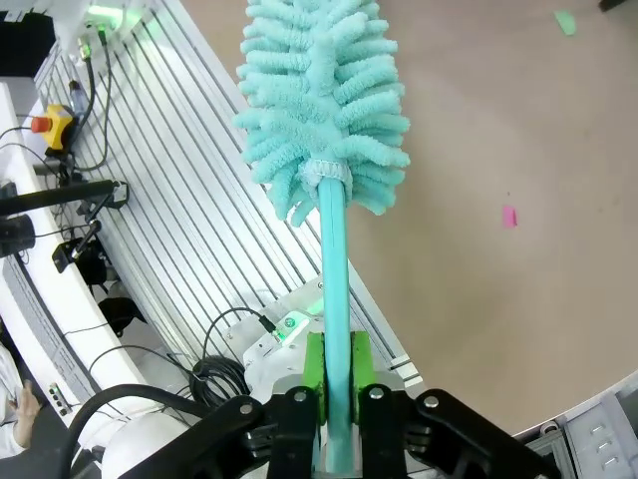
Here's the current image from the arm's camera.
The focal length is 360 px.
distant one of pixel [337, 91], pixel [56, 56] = pixel [56, 56]
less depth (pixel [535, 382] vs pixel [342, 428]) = pixel [342, 428]
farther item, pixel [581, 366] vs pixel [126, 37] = pixel [126, 37]
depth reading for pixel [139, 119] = 23 inches
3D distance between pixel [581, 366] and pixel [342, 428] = 15 inches
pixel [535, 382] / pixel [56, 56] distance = 44 inches
